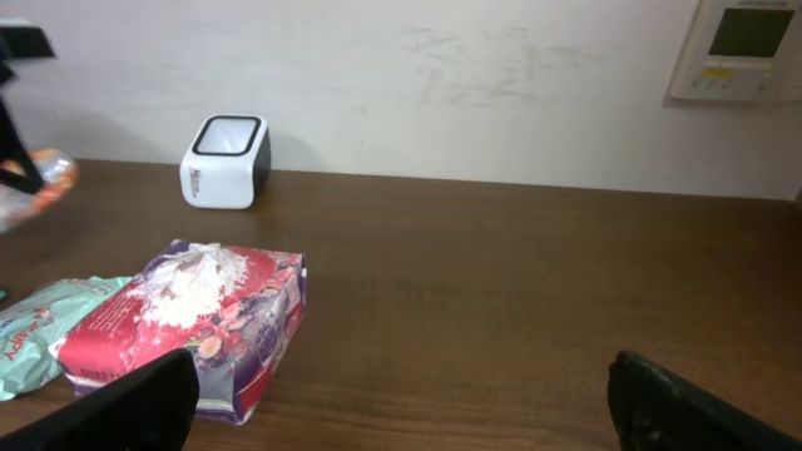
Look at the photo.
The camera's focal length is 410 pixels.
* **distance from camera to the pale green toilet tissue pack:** 0.29 m
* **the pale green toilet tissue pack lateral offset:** 0.26 m to the left
